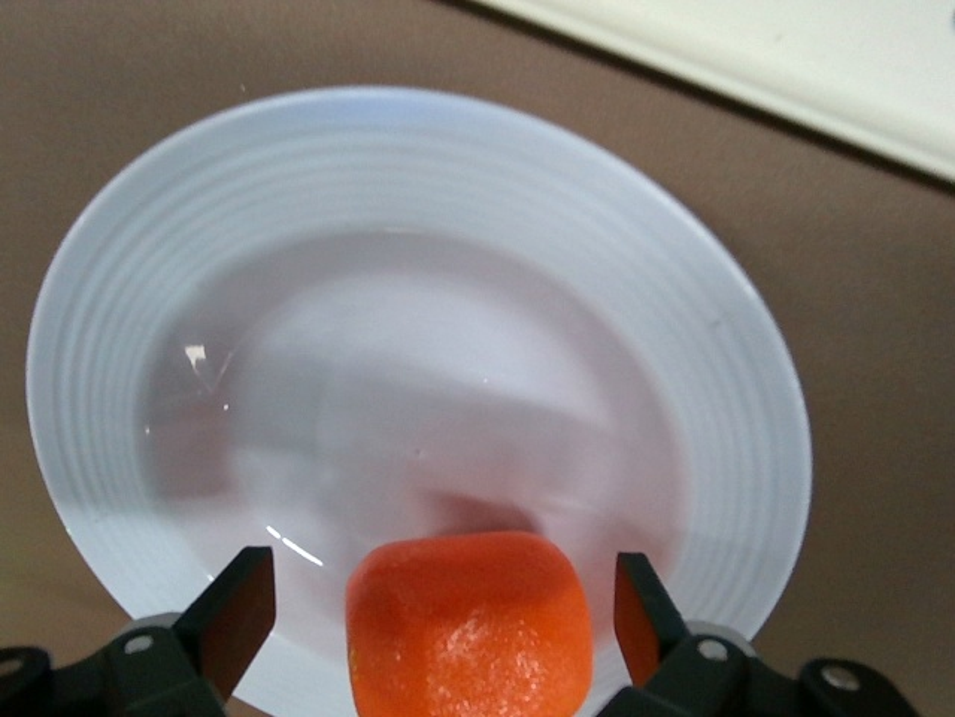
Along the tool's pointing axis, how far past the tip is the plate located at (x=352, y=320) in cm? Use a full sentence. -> Projected onto the approach axis, the distance from the fingertips to the plate comes to 0.5 cm.
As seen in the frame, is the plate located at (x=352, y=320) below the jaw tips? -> No.
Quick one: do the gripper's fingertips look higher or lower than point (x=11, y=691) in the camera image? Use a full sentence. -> In the camera image, the gripper's fingertips appear higher than point (x=11, y=691).
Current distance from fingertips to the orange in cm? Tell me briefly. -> Distance from the fingertips to the orange: 2.3 cm.
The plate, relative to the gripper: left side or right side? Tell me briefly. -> Measured against the claw, the plate lies left.
